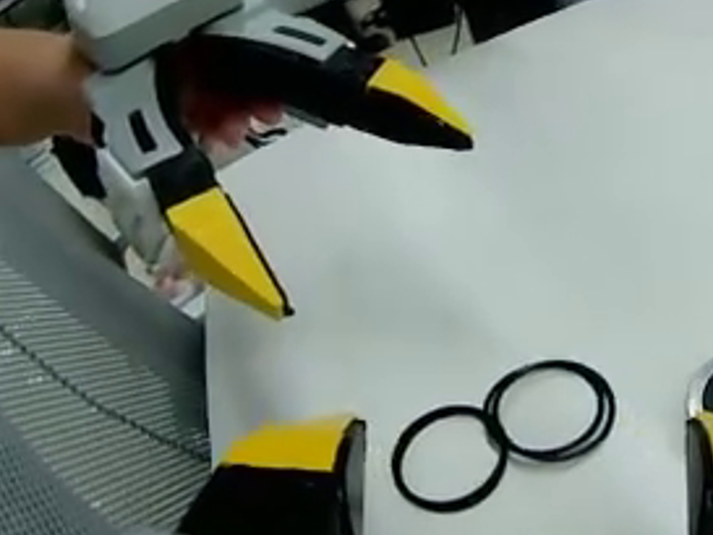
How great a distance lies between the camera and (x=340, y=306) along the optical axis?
11.47 inches

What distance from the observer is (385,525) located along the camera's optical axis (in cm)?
18.2

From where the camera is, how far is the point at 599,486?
155 mm

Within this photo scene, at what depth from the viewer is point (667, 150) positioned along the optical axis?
26.7cm

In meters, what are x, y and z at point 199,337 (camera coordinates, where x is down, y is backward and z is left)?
(0.046, -0.340, 0.100)

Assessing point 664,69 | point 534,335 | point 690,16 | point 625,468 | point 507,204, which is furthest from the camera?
point 690,16

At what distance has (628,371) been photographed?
182 millimetres

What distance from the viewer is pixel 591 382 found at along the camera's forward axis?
184mm

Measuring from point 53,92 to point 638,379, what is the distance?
0.954ft

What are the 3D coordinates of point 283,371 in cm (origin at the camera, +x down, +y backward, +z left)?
(5.2, -27.0, 3.7)

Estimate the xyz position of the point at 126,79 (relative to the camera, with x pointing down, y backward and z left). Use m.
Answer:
(-0.071, -0.208, 0.100)

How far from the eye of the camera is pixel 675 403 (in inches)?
6.38

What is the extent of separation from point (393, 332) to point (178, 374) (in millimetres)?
126

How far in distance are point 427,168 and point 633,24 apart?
0.267 metres

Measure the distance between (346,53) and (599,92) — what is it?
0.737 ft

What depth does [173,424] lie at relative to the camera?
25.9 cm

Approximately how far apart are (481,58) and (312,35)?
33.5 centimetres

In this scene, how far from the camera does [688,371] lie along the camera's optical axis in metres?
0.168

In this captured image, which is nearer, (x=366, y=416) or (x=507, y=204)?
(x=366, y=416)

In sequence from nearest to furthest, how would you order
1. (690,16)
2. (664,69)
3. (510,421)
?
(510,421), (664,69), (690,16)

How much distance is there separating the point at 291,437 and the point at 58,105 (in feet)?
0.735

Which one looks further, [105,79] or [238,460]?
[105,79]

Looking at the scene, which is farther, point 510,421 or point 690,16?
point 690,16
